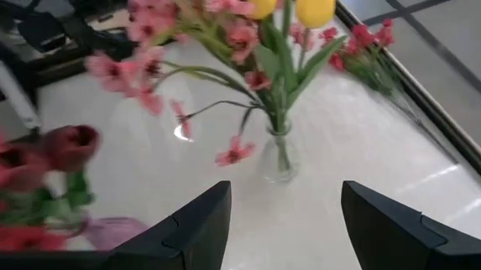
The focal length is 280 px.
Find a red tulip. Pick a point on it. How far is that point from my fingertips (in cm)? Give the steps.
Where the fingertips would meet: pixel (294, 196), depth ≈ 10.9 cm
Red tulip: pixel (71, 141), depth ≈ 19.7 cm
Forward = object depth − fingertip depth = 19.7 − 10.9 = 8.8 cm
Right of the fingertips ≈ -15.3 cm
Down from the fingertips ≈ -2.5 cm
Total distance = √(forward² + right² + down²) = √(8.8² + (-15.3)² + (-2.5)²) = 17.8 cm
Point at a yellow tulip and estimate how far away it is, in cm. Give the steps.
Position in the image: (317, 12)
Edge pixels: (296, 14), (333, 14)
Size in the image = 333 − 296 = 37 px
Actual size ≈ 3.1 cm
Distance from the camera = focal length × actual size ÷ size in the image = 280 × 3.1 ÷ 37 = 23.5 cm
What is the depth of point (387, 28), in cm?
57.3
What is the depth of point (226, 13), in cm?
22.0
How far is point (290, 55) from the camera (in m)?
0.271
